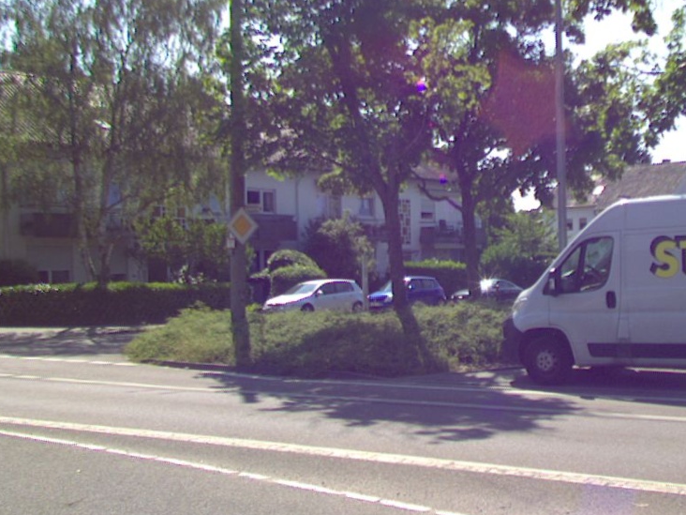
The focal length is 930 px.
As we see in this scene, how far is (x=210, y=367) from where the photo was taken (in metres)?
16.7

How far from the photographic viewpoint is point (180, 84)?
33.4m

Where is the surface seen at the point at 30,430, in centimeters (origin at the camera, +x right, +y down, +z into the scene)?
(-311, 169, 985)

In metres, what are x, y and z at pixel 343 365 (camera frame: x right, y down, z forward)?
(0.03, 1.66, 14.85)

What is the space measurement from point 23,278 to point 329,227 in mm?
14230

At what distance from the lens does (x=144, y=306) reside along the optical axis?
33.0m

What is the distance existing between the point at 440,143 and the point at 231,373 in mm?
11896

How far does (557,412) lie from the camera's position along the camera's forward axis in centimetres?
1015

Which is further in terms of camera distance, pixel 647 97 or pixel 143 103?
pixel 143 103

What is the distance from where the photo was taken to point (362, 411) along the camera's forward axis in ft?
34.7

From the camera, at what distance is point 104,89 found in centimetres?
3151

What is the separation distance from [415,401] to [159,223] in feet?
87.8

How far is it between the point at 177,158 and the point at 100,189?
149 inches

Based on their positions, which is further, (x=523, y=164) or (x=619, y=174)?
(x=619, y=174)

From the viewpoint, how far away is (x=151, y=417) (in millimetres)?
10519

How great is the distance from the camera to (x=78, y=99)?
3003 centimetres

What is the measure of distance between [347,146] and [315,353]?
13.0 feet

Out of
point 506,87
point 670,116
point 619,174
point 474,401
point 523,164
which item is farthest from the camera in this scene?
point 619,174

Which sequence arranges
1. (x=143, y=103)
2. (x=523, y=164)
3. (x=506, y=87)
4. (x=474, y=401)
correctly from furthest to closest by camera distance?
1. (x=143, y=103)
2. (x=523, y=164)
3. (x=506, y=87)
4. (x=474, y=401)

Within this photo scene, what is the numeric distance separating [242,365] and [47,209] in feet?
56.4

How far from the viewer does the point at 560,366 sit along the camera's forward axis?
40.6 ft

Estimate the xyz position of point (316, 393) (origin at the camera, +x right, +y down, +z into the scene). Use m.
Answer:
(-0.35, 1.82, 13.02)

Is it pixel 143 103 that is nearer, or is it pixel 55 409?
pixel 55 409
